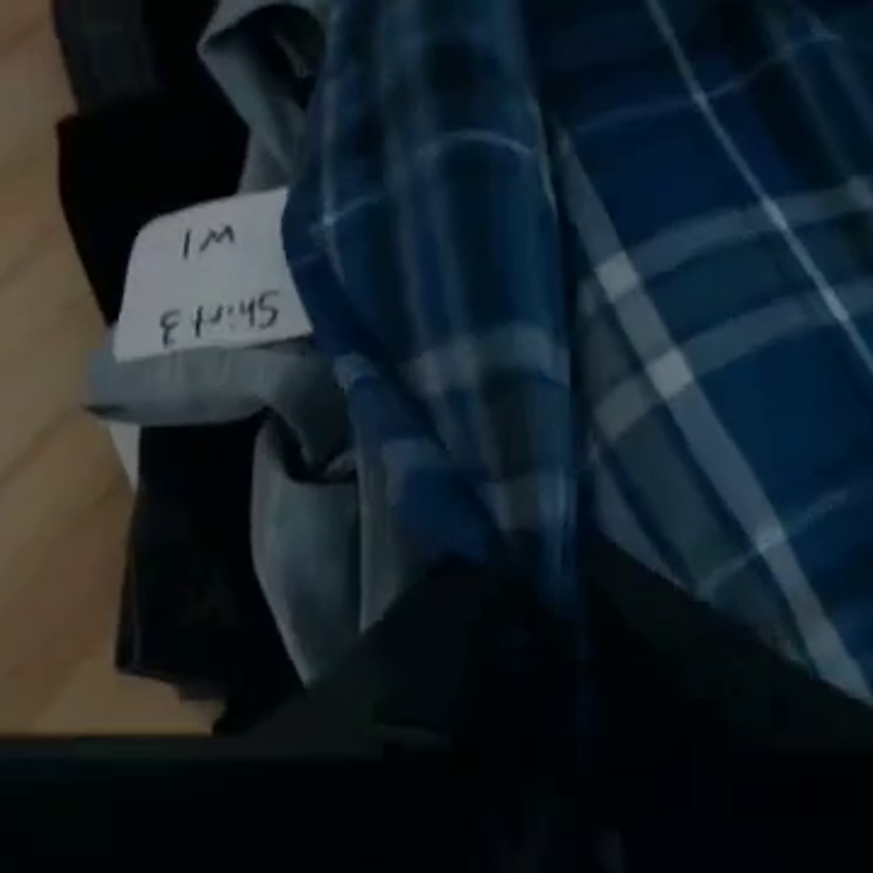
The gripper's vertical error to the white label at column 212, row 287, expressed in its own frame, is 3.3 centimeters up.
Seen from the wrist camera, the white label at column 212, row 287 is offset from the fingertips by 5.8 centimeters left.
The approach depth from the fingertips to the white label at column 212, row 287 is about 5.1 centimeters.
